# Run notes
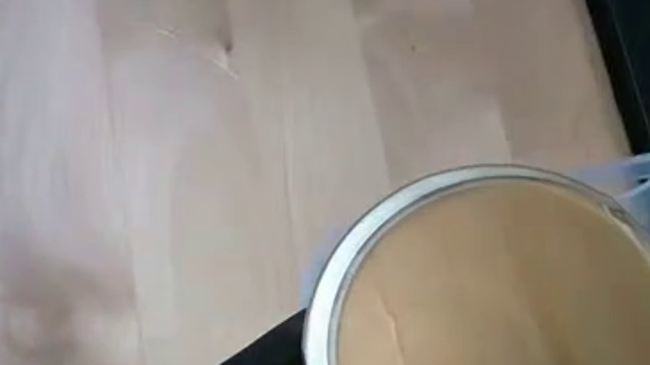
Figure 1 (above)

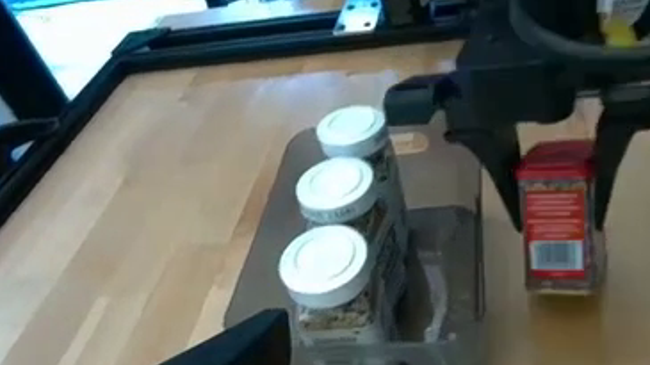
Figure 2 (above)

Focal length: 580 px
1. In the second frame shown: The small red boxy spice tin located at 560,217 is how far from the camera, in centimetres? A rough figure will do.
Looking through the camera, the small red boxy spice tin located at 560,217 is about 31 centimeters away.
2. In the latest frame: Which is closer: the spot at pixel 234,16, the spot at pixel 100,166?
For the spot at pixel 234,16 versus the spot at pixel 100,166, closer to the camera is the spot at pixel 100,166.
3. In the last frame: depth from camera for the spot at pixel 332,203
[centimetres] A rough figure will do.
Looking through the camera, the spot at pixel 332,203 is about 32 centimeters away.
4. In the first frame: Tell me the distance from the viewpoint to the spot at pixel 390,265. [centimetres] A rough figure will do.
Relative to the camera, the spot at pixel 390,265 sits at a depth of 9 centimeters.
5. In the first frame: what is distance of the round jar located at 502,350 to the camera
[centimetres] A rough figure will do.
The distance between the lens and the round jar located at 502,350 is 8 centimeters.
